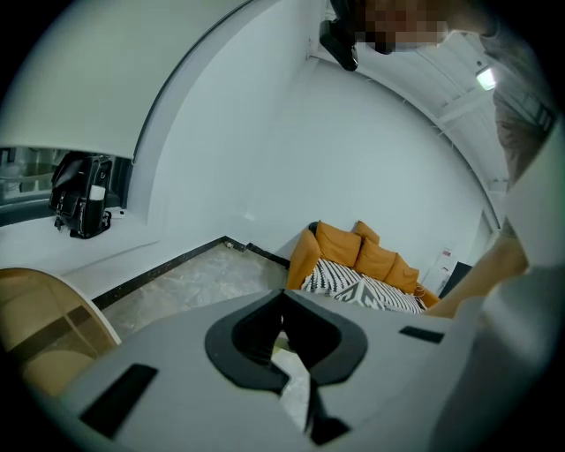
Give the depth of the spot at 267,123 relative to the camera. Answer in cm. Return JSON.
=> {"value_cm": 115.0}
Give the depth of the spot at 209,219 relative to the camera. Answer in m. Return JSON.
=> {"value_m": 1.029}
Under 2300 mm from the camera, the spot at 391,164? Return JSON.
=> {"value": true}
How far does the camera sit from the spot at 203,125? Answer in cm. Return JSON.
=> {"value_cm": 54.3}
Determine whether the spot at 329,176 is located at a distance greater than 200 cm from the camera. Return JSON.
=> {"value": false}
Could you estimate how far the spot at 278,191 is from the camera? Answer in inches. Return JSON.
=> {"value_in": 55.2}
